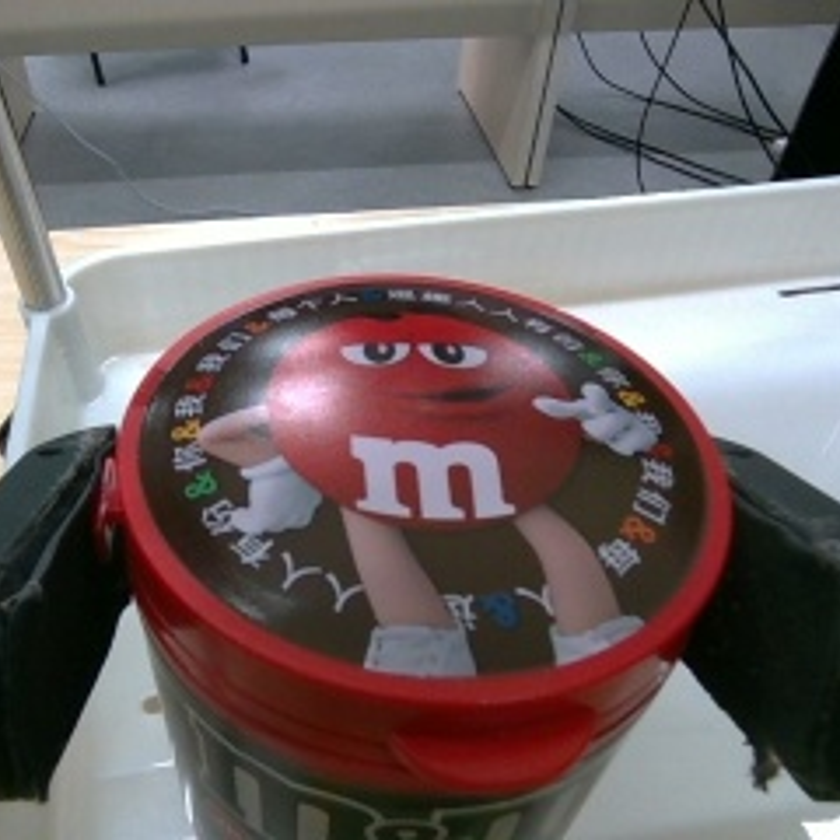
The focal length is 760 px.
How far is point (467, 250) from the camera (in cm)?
25.6
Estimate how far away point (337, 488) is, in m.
0.073
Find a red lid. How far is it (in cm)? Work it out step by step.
Pixel: (421, 477)
Edges: (125, 432), (689, 620)
Apparent size = √((689 - 125)² + (620 - 432)²) = 595 px
True size ≈ 5.6 cm
Depth = focal length × true size / apparent size = 760 × 5.6 / 595 = 7.2 cm
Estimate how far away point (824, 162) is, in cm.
127.9
